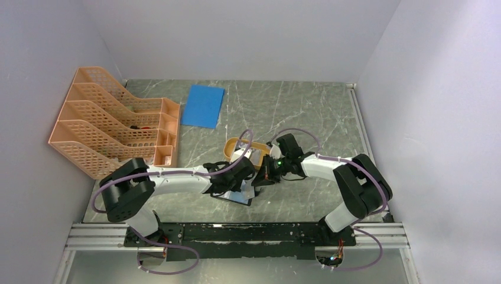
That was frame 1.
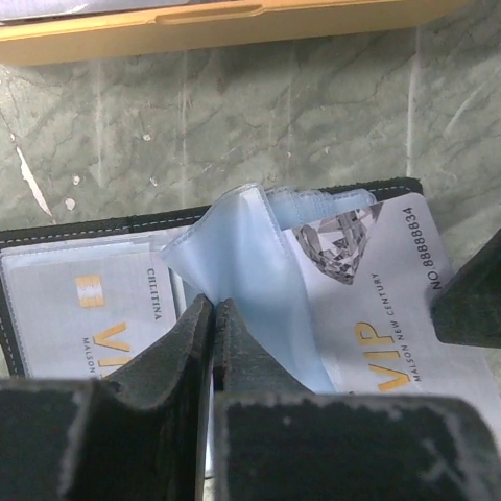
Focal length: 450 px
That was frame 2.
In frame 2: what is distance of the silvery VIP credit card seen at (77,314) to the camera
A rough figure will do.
The silvery VIP credit card seen at (77,314) lies at roughly 162 mm from the camera.
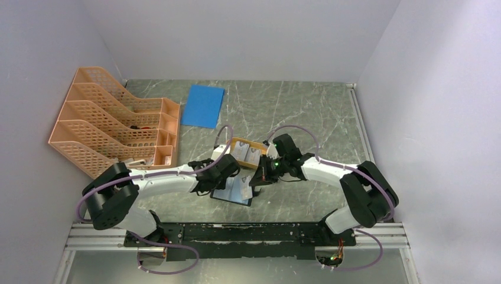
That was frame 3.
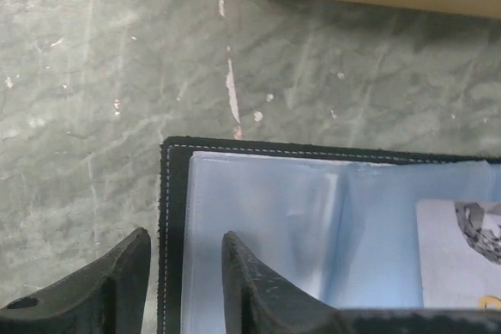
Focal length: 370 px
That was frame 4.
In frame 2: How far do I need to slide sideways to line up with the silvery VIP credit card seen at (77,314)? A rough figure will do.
The lateral shift required before the jaws line up with the silvery VIP credit card seen at (77,314) is 51 mm left.
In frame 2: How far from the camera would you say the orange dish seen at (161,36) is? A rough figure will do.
The range from the camera to the orange dish seen at (161,36) is 117 mm.
